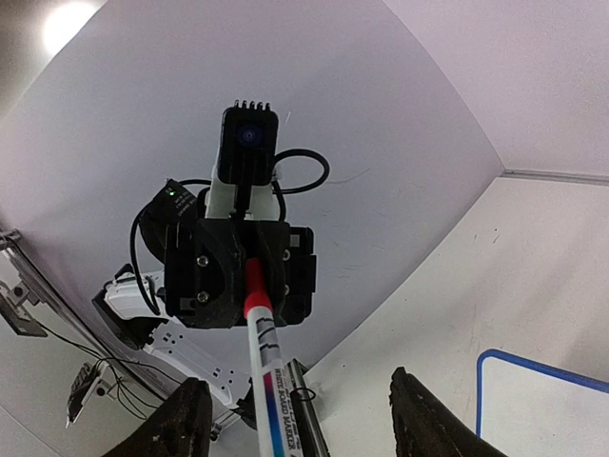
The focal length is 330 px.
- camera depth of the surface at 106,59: 22.5 in
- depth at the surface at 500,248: 22.3 in
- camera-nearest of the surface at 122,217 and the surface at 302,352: the surface at 122,217
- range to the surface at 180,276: 8.3 in
